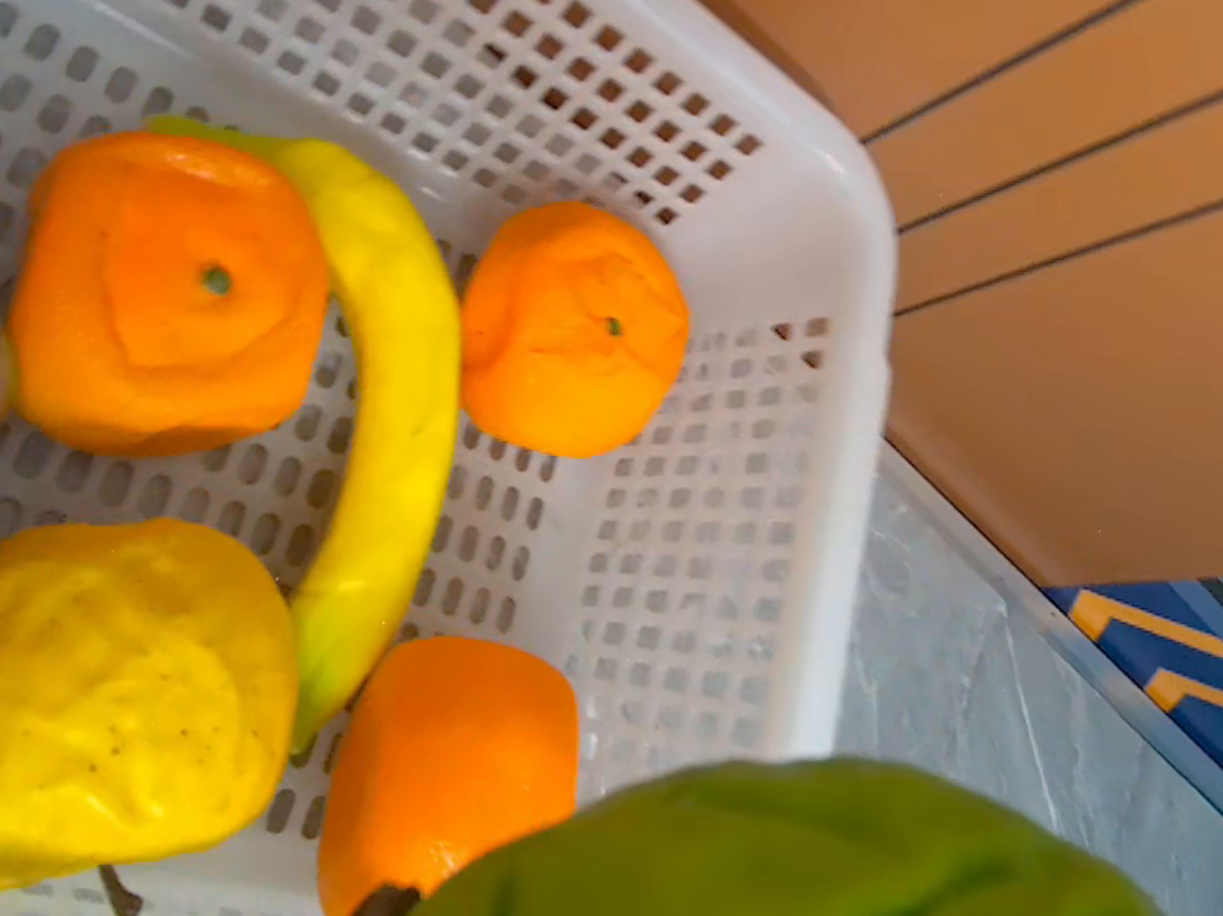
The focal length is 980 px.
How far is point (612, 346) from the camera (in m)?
0.294
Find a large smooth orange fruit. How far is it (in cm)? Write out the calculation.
Location: (455, 766)
Opposite edges: (330, 780), (576, 780)
Size in pixels = 576 - 330 = 246 px
Physical size ≈ 5.9 cm
Distance = focal length · physical size / size in pixels = 980 · 5.9 / 246 = 23.5 cm
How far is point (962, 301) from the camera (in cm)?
38.8
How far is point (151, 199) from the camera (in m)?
0.227
